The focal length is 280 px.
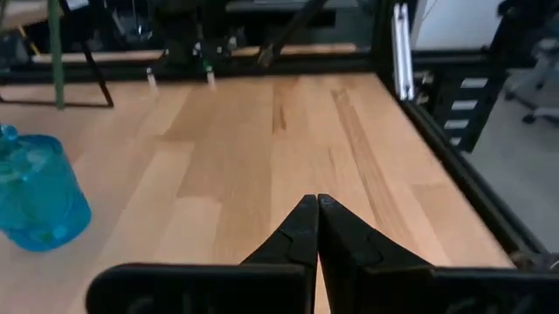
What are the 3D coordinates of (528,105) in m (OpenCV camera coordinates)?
(1.809, -0.402, 2.050)

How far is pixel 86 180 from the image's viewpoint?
1.011 feet

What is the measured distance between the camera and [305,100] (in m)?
0.45

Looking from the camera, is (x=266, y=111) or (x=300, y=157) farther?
(x=266, y=111)

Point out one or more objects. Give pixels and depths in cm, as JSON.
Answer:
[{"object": "blue vase", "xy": [35, 196], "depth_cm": 20.8}]

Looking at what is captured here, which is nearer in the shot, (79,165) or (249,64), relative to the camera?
(79,165)

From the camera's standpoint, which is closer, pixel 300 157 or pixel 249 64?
pixel 300 157

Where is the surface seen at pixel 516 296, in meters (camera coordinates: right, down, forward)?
(0.029, 0.017, 0.035)

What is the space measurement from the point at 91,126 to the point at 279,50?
322 mm

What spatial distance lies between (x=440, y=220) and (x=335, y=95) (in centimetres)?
26.5

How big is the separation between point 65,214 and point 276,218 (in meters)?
0.18

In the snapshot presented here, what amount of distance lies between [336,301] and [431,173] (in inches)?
10.73

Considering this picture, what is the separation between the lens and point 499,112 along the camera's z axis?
2047 millimetres

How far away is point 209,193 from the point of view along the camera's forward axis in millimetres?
289

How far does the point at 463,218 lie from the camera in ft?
0.84

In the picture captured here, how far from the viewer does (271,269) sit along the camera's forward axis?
35mm

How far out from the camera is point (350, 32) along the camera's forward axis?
0.77 metres

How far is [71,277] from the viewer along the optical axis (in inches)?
8.61
